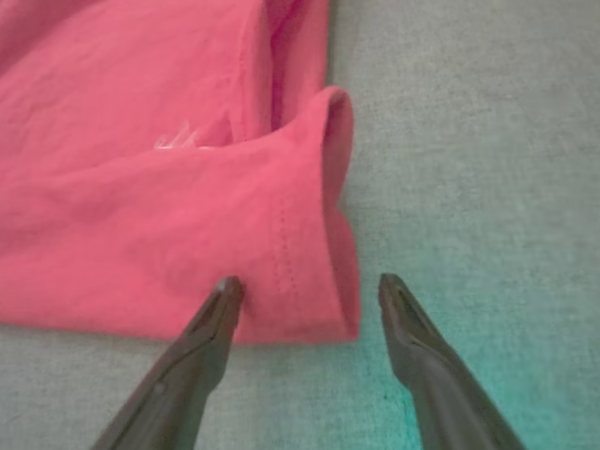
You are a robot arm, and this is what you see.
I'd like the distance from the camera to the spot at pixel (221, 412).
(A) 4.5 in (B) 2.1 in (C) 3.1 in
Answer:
A
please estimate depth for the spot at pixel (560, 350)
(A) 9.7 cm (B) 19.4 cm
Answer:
A
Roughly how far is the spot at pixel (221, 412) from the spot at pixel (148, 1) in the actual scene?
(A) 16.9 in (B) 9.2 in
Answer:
B
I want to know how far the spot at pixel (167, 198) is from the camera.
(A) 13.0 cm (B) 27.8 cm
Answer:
A
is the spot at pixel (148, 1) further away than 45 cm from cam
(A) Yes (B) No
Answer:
B
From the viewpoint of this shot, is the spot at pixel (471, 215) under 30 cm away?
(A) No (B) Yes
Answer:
B
